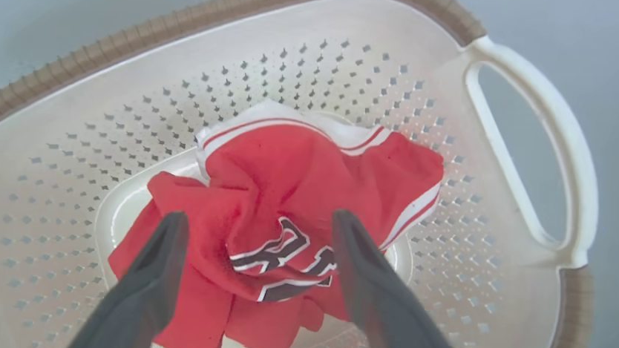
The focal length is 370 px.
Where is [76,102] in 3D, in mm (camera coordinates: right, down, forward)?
(-129, -40, 193)

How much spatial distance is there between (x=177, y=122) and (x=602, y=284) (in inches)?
15.41

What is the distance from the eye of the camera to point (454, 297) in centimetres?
26.8

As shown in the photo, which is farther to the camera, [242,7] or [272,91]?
[272,91]

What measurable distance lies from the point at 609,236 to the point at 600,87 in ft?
0.448

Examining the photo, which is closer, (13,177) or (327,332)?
(13,177)

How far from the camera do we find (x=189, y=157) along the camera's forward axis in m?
0.304

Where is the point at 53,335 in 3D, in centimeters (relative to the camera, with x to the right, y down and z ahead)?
(-15.2, 9.6, 19.5)

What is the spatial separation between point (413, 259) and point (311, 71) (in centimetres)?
17.5

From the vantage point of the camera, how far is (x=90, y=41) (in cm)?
26.7

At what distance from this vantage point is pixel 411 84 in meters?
0.256

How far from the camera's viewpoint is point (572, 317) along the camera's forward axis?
0.188 metres

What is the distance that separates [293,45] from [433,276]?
204 millimetres

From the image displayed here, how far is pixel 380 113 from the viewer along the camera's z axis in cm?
29.9

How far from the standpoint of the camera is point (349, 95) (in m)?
0.291

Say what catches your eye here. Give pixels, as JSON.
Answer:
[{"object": "clothes", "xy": [277, 195]}]

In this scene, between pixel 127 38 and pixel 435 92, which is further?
pixel 435 92

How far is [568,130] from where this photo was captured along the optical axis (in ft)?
0.607
